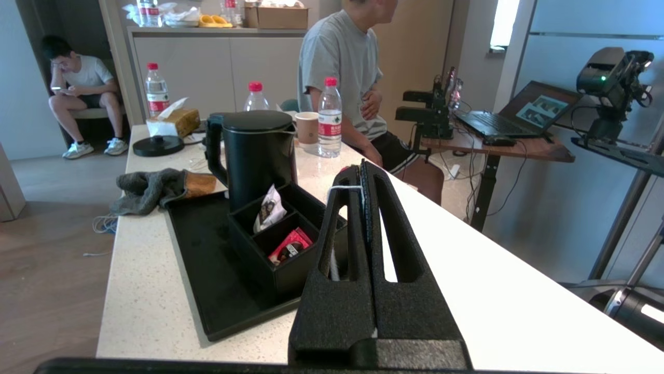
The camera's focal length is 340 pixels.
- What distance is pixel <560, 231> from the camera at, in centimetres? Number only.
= 151.4
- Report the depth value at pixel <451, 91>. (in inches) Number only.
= 47.1
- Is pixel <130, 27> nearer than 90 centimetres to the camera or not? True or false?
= False
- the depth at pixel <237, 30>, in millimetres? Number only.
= 2049
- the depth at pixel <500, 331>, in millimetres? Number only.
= 412
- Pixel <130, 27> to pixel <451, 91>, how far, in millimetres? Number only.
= 1739
